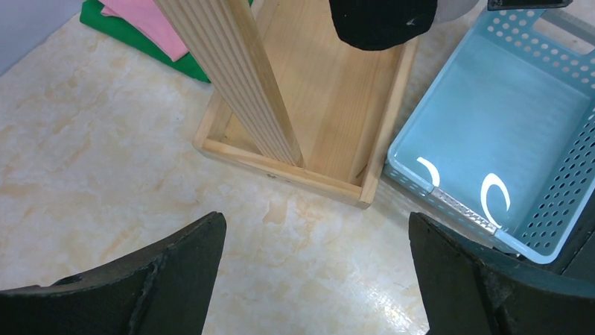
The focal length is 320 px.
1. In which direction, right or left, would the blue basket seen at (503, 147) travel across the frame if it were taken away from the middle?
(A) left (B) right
(B) right
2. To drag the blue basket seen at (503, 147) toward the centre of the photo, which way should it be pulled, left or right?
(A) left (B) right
(A) left
